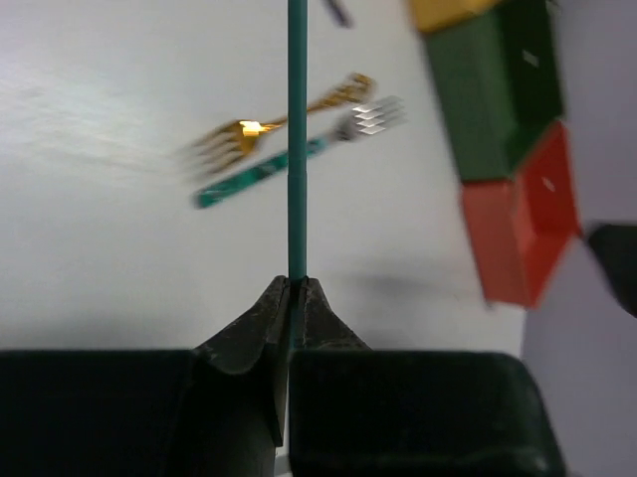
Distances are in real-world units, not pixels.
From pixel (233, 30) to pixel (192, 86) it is 5.7 cm.
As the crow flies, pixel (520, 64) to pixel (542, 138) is 11.4 cm.
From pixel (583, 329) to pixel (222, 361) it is 73.1 cm.
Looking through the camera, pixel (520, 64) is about 53.1 cm away.
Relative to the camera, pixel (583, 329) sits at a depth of 62.6 cm.
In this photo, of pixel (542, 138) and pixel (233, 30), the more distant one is pixel (542, 138).
